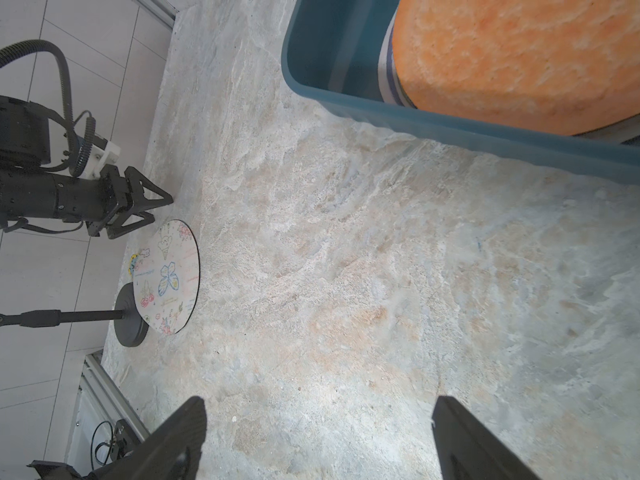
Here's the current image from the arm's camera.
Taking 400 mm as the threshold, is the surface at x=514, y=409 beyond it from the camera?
No.
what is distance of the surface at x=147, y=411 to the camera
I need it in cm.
46 cm.
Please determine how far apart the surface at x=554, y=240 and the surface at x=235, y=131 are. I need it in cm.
40 cm.
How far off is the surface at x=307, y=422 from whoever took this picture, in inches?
11 in.
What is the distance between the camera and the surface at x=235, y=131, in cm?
42 cm.
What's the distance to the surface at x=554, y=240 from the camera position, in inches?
8 in.
